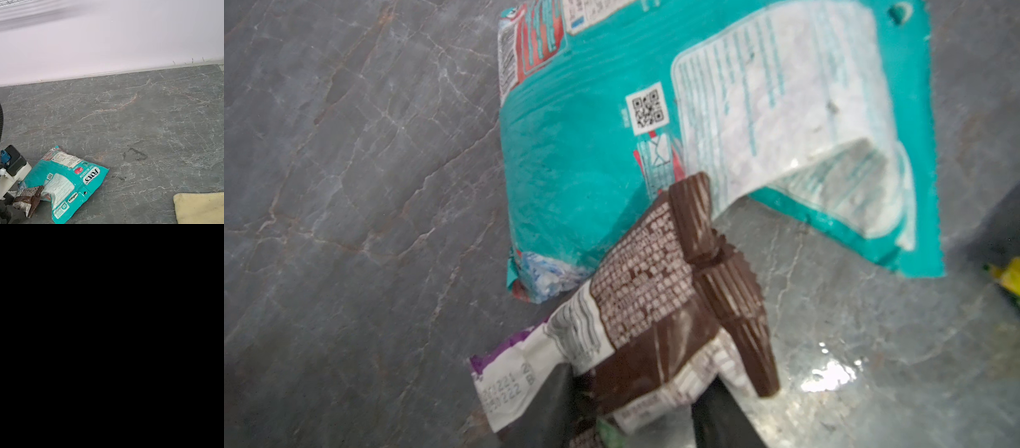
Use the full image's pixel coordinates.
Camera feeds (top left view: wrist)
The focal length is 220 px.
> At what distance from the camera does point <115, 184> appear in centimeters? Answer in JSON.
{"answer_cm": 43.4}
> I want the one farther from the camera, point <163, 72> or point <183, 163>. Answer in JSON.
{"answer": "point <163, 72>"}
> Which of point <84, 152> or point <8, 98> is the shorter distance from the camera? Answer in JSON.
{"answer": "point <84, 152>"}
